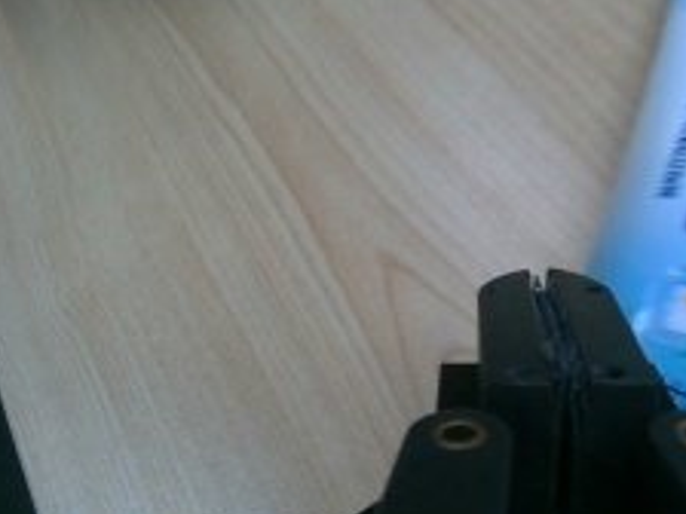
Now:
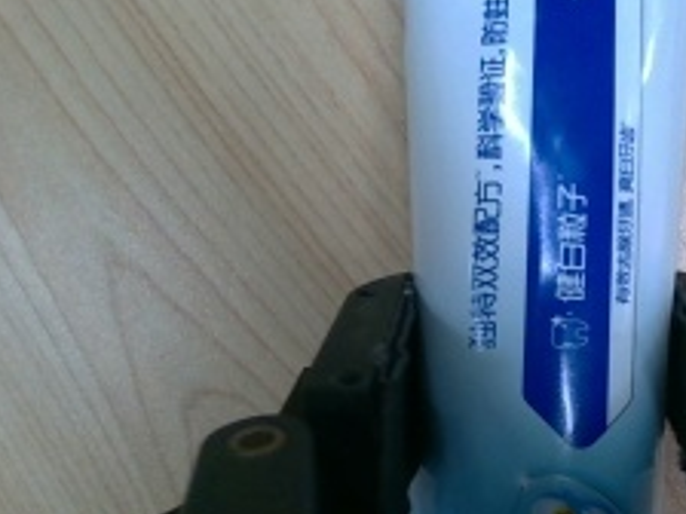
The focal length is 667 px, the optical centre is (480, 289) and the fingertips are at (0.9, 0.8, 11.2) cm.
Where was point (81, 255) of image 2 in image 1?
[367, 263]
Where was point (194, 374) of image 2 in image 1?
[447, 337]
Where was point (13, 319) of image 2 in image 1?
[313, 309]
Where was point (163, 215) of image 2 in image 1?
[430, 234]
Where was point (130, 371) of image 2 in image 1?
[397, 337]
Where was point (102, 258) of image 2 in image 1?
[382, 264]
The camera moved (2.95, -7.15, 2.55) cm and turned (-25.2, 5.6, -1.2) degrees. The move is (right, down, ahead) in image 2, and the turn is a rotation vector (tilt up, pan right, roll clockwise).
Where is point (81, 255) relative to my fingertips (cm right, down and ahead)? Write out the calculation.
Match in image 1: (367, 263)
Lens distortion: small
Without the rotation = (367, 263) rotated by (25.2, -5.6, 1.2) degrees = (282, -66)
Shift in y = -66 − 255 = -321 px
Pixels from centre = -66 − 289 = -355 px
Depth = (focal length × move down − pixels from centre × move ahead) ÷ shift = (667 × (-7.15) − (-355) × 2.55) ÷ (-321) = (-4769.05 − (-905.25)) ÷ (-321) = -3863.8 ÷ (-321) = 12.0 cm
Right of the camera = (x − centre x) × depth ÷ focal length = (81 − 480) × 12.0 ÷ 667 = -7.2 cm
Down from the camera = (y − centre y) × depth ÷ focal length = (255 − 289) × 12.0 ÷ 667 = -0.6 cm
Offset = (right, down, depth) − fingertips = (-7.2, -0.6, 12.0) − (0.9, 0.8, 11.2) = (-8.1, -1.4, 0.8) cm
Between the fingers? no
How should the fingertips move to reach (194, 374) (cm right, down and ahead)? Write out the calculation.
Match in image 1: (447, 337)
Lens distortion: small
Without the rotation = (447, 337) rotated by (25.2, -5.6, 1.2) degrees = (378, 29)
Shift in y = 29 − 374 = -345 px
Pixels from centre = 29 − 289 = -260 px
Depth = (focal length × move down − pixels from centre × move ahead) ÷ shift = (667 × (-7.15) − (-260) × 2.55) ÷ (-345) = (-4769.05 − (-663)) ÷ (-345) = -4106.05 ÷ (-345) = 11.9 cm
Right of the camera = (x − centre x) × depth ÷ focal length = (194 − 480) × 11.9 ÷ 667 = -5.1 cm
Down from the camera = (y − centre y) × depth ÷ focal length = (374 − 289) × 11.9 ÷ 667 = 1.5 cm
Offset = (right, down, depth) − fingertips = (-5.1, 1.5, 11.9) − (0.9, 0.8, 11.2) = (-6.0, 0.7, 0.7) cm
Between the fingers? no
